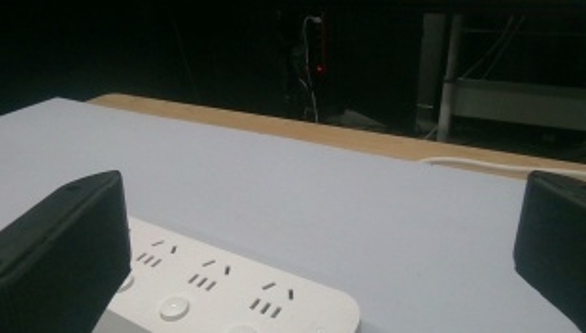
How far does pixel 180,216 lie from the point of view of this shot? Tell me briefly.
The camera is separated from pixel 180,216 by 34.5 centimetres.
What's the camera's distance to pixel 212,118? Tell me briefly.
The z-distance from the camera to pixel 212,118 is 59.5 centimetres.
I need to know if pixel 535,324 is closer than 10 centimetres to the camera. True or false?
false
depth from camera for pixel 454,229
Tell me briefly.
From where the picture was taken, pixel 454,229 is about 31.9 centimetres away.
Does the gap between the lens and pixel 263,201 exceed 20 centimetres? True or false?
true
